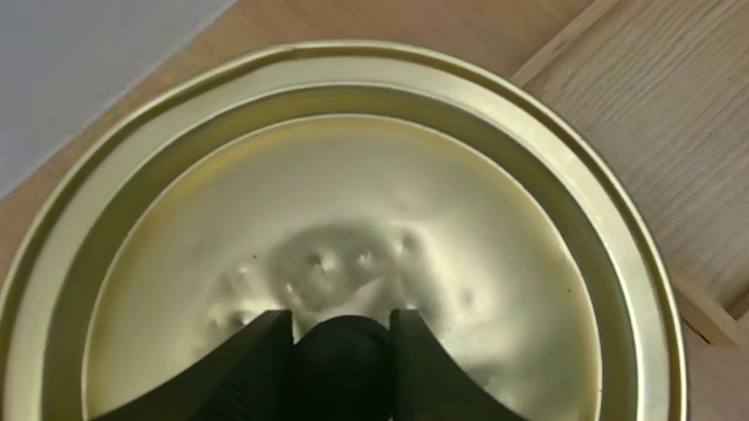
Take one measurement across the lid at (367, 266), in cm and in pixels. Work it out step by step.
Real span ≈ 16.9 cm
Opposite edges: (30, 232), (672, 298)
Span in the image = √((672 − 30)² + (298 − 232)²) = 645 px
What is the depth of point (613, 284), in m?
0.14
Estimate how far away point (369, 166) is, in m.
0.16
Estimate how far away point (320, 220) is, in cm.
15.8
